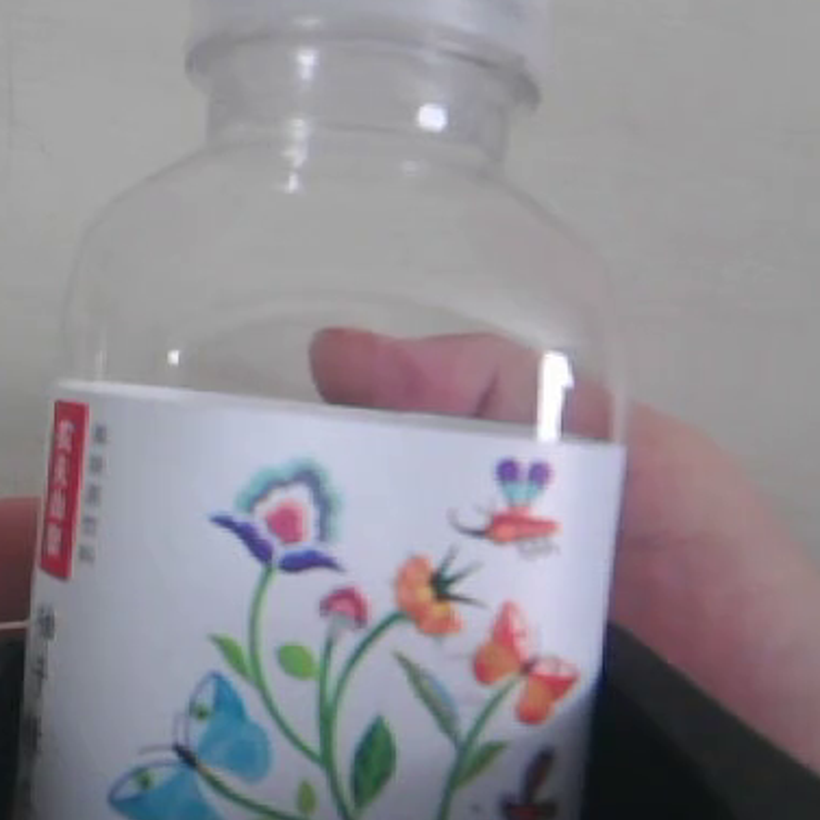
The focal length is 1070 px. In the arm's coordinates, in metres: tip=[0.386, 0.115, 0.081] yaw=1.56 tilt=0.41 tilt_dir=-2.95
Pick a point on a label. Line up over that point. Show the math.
Label: pixel (329, 653)
Spot straight below the gripper: (295, 715)
Error right in the image ≈ 0.004 m
Error up in the image ≈ 0.013 m
Image right, in the arm's axes = (cos(yaw), sin(yaw)) = (cos(1.56), sin(1.56)) = (0.011, 1.000)
Image up, in the arm's axes = (-sin(yaw), cos(yaw)) = (-1.000, 0.011)
Move = error right * image right + error up * image up = 0.004 * (0.011, 1.000) + 0.013 * (-1.000, 0.011) = (-0.013, 0.004) m
Goal = tip + move = (0.386, 0.115) + (-0.013, 0.004) = (0.373, 0.119) m
Distance to move = sqrt((-0.013)^2 + 0.004^2) = 0.014 m
Lined up to begin with (within 0.02 m)? 0.014 < 0.02, so yes
